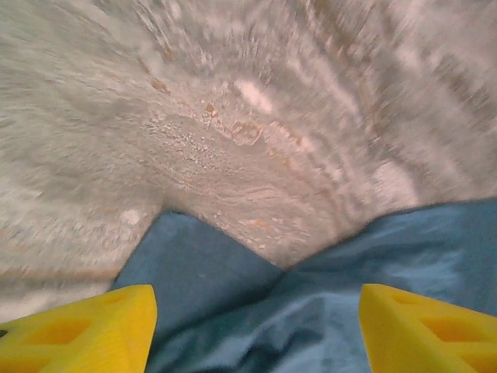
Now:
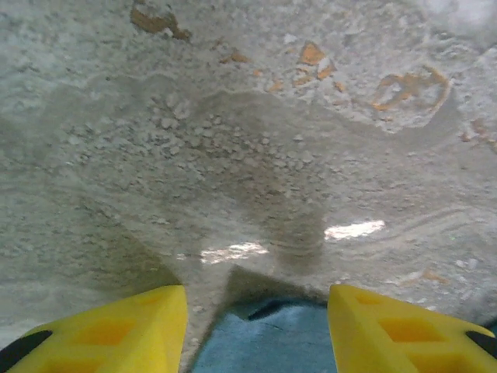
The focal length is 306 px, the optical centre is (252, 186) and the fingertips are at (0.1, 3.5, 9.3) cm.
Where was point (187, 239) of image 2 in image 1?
[149, 173]
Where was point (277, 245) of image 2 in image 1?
[188, 186]
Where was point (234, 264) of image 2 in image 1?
[167, 192]
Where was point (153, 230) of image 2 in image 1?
[136, 164]
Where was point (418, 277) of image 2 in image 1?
[254, 222]
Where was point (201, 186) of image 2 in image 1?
[161, 149]
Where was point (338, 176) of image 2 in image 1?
[217, 158]
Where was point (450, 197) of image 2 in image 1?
[265, 181]
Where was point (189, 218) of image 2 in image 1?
[153, 162]
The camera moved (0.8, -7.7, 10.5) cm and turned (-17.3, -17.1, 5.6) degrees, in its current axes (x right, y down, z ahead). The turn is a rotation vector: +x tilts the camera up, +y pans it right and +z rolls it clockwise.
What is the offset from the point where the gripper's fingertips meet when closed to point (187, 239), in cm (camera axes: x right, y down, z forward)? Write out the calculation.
Match in image 1: (149, 173)
Lens distortion: small
Without the rotation = (149, 173) rotated by (17.3, 17.1, -5.6) degrees = (236, 85)
Parallax in y = 85 − 239 = -154 px
Pixels from centre = 85 − 186 = -101 px
Depth = (focal length × move down − pixels from centre × move ahead) ÷ parallax = (306 × (-7.7) − (-101) × 10.5) ÷ (-154) = (-2356.2 − (-1060.5)) ÷ (-154) = -1295.7 ÷ (-154) = 8.4 cm
Right of the camera = (x − centre x) × depth ÷ focal length = (187 − 252) × 8.4 ÷ 306 = -1.8 cm
Down from the camera = (y − centre y) × depth ÷ focal length = (239 − 186) × 8.4 ÷ 306 = 1.5 cm
Offset = (right, down, depth) − fingertips = (-1.8, 1.5, 8.4) − (0.1, 3.5, 9.3) = (-1.9, -2.0, -0.9) cm
Between the fingers? no
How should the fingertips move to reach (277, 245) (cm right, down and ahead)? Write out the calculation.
Match in image 1: (188, 186)
Lens distortion: small
Without the rotation = (188, 186) rotated by (17.3, 17.1, -5.6) degrees = (276, 93)
Parallax in y = 93 − 245 = -152 px
Pixels from centre = 93 − 186 = -93 px
Depth = (focal length × move down − pixels from centre × move ahead) ÷ parallax = (306 × (-7.7) − (-93) × 10.5) ÷ (-152) = (-2356.2 − (-976.5)) ÷ (-152) = -1379.7 ÷ (-152) = 9.1 cm
Right of the camera = (x − centre x) × depth ÷ focal length = (277 − 252) × 9.1 ÷ 306 = 0.7 cm
Down from the camera = (y − centre y) × depth ÷ focal length = (245 − 186) × 9.1 ÷ 306 = 1.8 cm
Offset = (right, down, depth) − fingertips = (0.7, 1.8, 9.1) − (0.1, 3.5, 9.3) = (0.6, -1.7, -0.2) cm
Between the fingers? maybe
